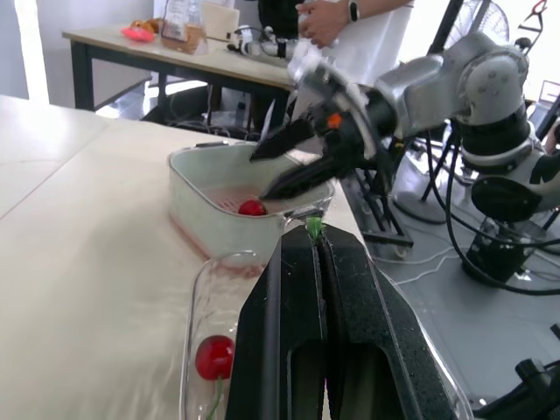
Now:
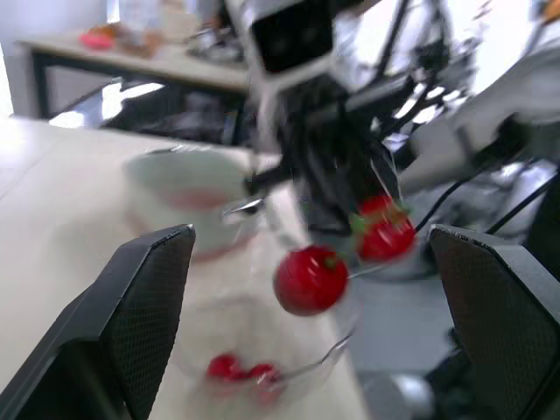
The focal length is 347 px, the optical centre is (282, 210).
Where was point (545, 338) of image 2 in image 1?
on the gripper
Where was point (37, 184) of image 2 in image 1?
[73, 177]
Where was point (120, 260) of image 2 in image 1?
on the gripper
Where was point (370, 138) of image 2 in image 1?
moved
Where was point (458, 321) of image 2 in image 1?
on the gripper
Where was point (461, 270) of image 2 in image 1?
on the gripper
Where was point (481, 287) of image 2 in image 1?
on the gripper
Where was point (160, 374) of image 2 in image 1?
on the gripper
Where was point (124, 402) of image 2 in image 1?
on the gripper
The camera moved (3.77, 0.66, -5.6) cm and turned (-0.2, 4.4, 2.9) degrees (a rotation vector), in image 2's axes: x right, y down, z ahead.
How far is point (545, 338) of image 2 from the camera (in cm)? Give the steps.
Same point in image 1: it moves with the camera, so can't triangulate
Depth by eye ≈ 6.0 cm
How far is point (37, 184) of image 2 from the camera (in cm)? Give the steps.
Same point in image 1: (73, 177)
Lens distortion: small
Without the rotation = (73, 177) rotated by (0.2, -4.4, -2.9) degrees = (33, 186)
Parallax in x = 33 − 37 = -4 px, too small to triangulate
Depth by eye ≈ 45.5 cm
